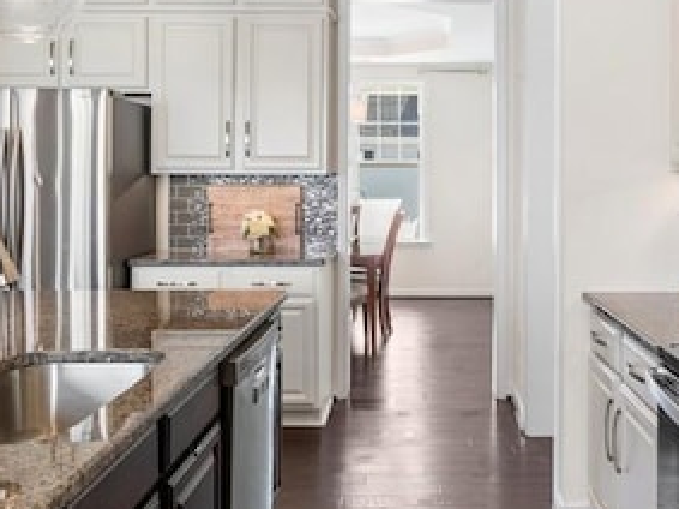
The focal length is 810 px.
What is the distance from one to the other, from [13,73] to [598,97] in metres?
3.24

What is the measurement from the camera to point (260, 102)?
444 cm

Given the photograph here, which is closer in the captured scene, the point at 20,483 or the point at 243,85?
the point at 20,483

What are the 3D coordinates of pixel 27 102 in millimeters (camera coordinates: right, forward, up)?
(-1481, 4016, 742)

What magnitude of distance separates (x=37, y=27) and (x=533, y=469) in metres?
2.67

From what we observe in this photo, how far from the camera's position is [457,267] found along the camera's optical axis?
8.76m

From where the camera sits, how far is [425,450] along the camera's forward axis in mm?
3876

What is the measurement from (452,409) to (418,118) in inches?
188

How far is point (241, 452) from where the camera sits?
2.28 m

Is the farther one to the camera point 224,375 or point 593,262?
point 593,262

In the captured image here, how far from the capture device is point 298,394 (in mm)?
4234

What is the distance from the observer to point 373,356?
5974mm

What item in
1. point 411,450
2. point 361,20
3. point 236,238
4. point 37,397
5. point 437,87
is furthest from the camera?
point 437,87

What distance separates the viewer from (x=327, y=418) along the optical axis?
14.5 feet

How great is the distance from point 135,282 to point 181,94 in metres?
1.05

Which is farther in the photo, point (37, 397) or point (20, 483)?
point (37, 397)

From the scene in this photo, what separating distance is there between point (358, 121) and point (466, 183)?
4.48 ft

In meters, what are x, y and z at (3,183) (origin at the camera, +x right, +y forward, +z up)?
(-1.59, 4.04, 0.35)

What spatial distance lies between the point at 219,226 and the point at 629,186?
259 cm

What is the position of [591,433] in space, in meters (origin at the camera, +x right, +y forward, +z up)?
(0.91, 2.87, -0.63)

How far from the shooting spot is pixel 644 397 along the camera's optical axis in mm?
2175

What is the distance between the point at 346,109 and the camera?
465cm

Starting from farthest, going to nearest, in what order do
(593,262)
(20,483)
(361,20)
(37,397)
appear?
(361,20) > (593,262) > (37,397) > (20,483)
